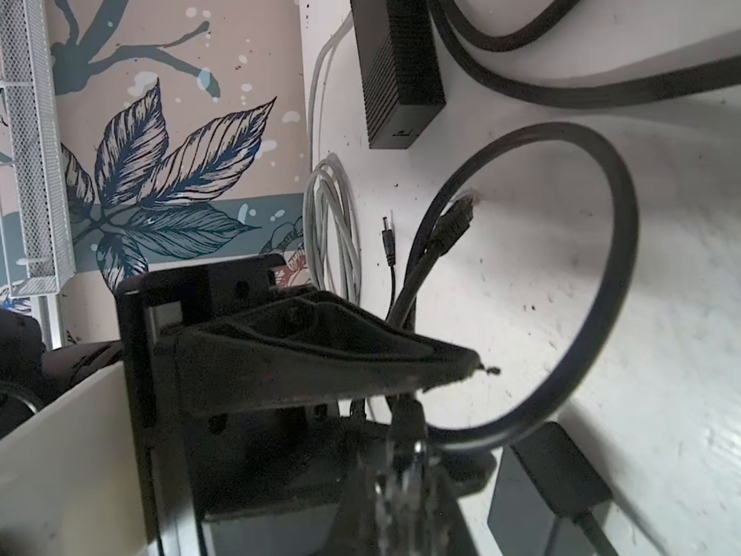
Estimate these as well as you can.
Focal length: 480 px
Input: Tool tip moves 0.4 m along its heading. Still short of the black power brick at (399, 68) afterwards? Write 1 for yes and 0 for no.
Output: 0
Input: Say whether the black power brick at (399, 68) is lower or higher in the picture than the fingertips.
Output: higher
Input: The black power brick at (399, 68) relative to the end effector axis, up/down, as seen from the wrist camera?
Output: up 0.037 m
